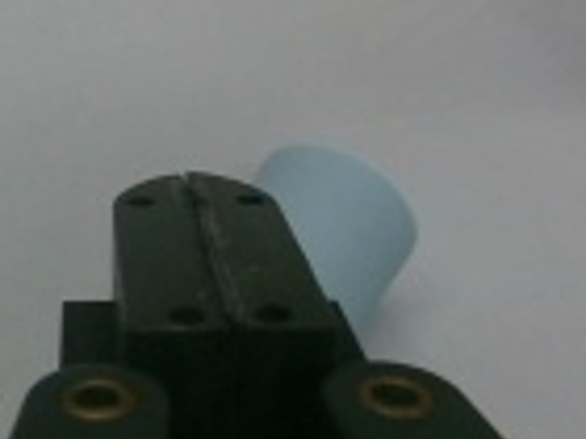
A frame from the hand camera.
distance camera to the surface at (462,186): 0.20 metres
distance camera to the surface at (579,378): 0.18 metres
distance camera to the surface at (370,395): 0.07 metres
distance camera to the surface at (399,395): 0.07 metres
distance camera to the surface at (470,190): 0.20 metres
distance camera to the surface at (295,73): 0.21 metres
